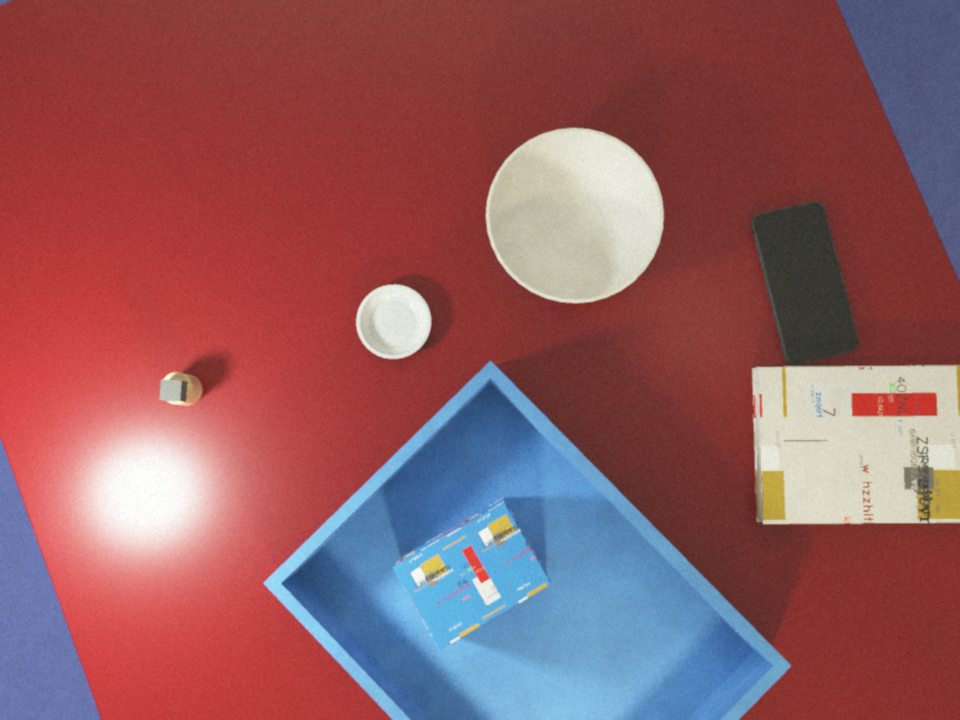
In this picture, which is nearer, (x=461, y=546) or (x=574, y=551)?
(x=461, y=546)

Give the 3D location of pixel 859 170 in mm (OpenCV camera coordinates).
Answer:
(394, -197, 1100)

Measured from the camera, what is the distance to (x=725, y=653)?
1.06 metres

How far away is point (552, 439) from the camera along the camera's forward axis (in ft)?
3.30

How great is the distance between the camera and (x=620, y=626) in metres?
1.06

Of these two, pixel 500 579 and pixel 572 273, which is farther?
pixel 572 273

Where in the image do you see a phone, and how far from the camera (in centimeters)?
(804,283), 108.3 centimeters

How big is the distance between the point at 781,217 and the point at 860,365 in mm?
172

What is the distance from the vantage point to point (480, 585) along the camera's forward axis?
981 mm

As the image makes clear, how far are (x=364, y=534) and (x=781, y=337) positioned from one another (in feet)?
1.54

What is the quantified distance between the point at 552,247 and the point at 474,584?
352 mm

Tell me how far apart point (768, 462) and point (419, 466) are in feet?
1.15

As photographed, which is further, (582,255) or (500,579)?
(582,255)

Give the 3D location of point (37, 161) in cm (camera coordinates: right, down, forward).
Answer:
(-46.3, -20.8, 111.0)

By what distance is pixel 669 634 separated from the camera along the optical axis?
106.1cm

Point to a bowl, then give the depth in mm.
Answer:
(393, 321), 1088 mm

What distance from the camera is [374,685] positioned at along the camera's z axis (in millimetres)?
990

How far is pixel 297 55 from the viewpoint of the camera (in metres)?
1.12

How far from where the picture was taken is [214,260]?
43.28 inches
